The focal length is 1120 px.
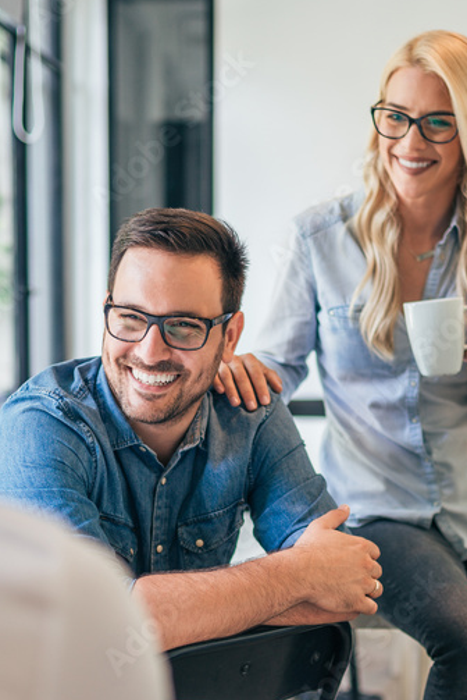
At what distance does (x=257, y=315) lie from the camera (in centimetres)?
499

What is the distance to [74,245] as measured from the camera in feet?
16.5

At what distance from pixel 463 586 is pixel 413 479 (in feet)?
0.88

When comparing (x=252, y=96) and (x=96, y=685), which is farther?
(x=252, y=96)

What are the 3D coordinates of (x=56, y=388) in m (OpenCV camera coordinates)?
(-0.25, 0.06, 1.59)

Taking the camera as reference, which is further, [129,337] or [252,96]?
[252,96]

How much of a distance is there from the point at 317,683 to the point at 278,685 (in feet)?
0.28

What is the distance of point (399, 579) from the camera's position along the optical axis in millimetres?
1765

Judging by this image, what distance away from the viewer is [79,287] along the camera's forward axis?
5.07m

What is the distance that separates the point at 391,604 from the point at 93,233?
356cm

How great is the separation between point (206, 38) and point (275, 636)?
3999mm

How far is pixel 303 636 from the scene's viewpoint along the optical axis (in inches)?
55.0

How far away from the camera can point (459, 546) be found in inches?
74.7

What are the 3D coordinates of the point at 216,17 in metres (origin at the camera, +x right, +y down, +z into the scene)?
(-0.07, -1.42, 4.91)

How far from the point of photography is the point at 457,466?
195cm

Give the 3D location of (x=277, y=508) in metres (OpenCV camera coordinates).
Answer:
(0.07, 0.24, 1.70)

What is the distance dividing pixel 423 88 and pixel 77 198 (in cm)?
326

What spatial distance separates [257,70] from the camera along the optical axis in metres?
4.89

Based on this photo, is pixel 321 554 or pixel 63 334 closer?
pixel 321 554

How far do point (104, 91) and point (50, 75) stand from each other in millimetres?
304

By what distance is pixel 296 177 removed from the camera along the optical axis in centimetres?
489

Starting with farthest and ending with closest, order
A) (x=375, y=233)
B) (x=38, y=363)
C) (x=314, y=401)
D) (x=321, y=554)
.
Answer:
(x=38, y=363) → (x=314, y=401) → (x=375, y=233) → (x=321, y=554)

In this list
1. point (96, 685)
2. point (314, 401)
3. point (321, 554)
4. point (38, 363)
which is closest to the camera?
point (96, 685)
